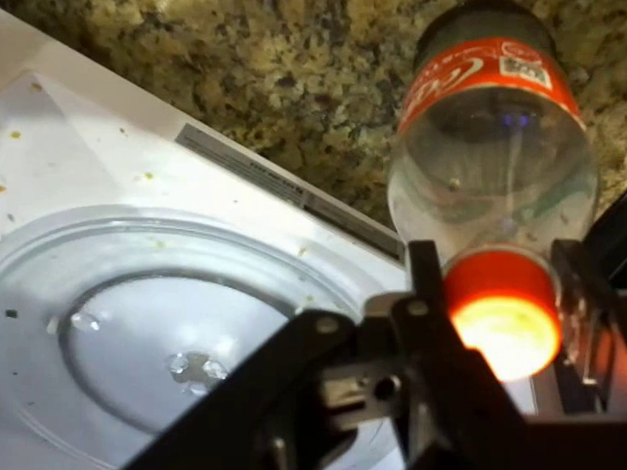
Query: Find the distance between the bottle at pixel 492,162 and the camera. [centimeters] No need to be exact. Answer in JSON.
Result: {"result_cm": 19}
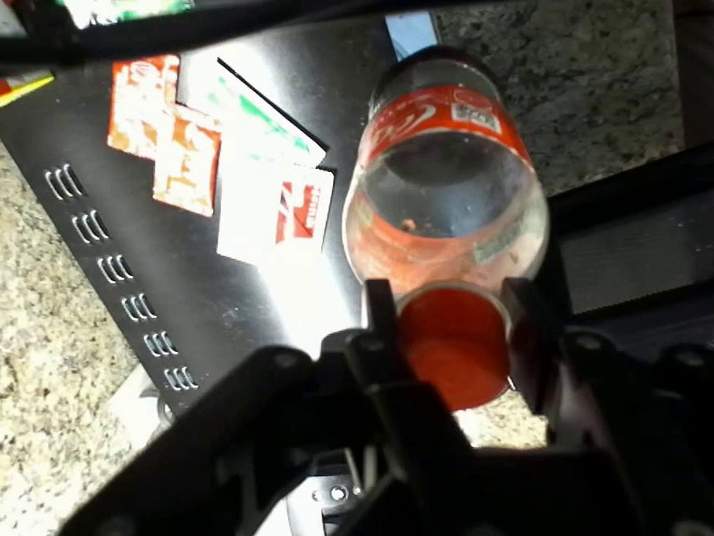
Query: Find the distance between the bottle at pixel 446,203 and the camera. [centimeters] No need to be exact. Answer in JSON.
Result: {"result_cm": 18}
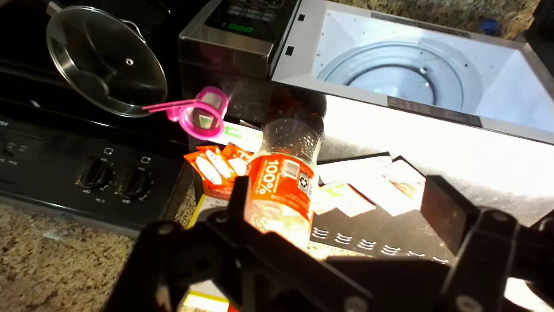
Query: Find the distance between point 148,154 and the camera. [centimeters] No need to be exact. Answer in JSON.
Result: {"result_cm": 61}
